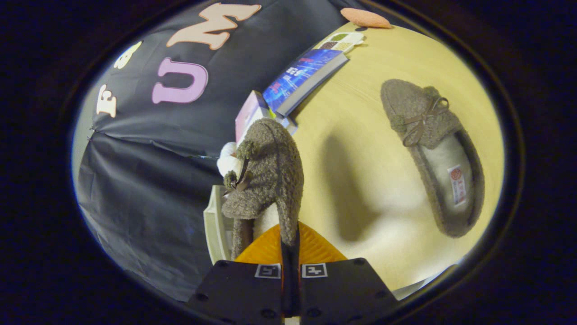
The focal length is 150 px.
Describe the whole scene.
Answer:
A gripper is holding up a fuzzy grey-brown shoe, and a similar shoe rests on a pale yellowish surface to the right. Books lie beyond the gripper, including one with a blue cover. On the left is a dark, shiny sheet with colourful letter shapes on it.
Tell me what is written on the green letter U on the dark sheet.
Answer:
The U is purple, with no visible writing.
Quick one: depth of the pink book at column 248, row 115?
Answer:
43.2 centimeters
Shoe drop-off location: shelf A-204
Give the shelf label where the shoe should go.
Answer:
The shoe should go to shelf A-204.
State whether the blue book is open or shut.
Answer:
The blue book is shut.
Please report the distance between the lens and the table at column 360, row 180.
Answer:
21.7 centimeters
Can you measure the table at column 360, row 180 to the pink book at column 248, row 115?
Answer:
39.5 centimeters
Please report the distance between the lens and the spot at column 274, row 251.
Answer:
9.1 centimeters
